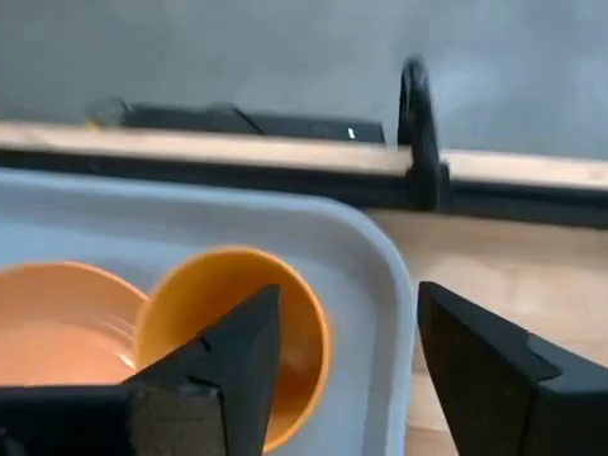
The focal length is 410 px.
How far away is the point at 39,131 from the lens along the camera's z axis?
318 millimetres

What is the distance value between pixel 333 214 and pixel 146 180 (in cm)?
13.4

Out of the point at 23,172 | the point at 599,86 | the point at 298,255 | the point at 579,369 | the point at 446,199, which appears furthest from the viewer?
the point at 599,86

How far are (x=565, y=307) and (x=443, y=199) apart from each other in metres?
0.095

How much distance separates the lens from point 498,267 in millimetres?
243

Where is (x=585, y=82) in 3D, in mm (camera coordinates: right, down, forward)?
(752, -387, 1064)

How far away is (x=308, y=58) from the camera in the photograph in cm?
122.7

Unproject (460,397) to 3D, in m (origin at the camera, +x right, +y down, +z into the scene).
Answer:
(0.031, 0.034, 0.080)

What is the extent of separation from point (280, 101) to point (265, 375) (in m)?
1.193

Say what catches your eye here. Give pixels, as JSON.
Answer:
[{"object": "cup", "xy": [194, 298]}]

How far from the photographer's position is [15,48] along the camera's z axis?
145.0cm

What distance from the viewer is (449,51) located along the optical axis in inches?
45.28

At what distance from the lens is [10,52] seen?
4.754ft

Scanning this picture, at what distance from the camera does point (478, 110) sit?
3.584 ft

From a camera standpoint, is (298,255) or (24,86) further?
(24,86)

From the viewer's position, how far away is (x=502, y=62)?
3.659ft

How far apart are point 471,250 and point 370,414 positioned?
0.115 m

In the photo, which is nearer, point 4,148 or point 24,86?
point 4,148
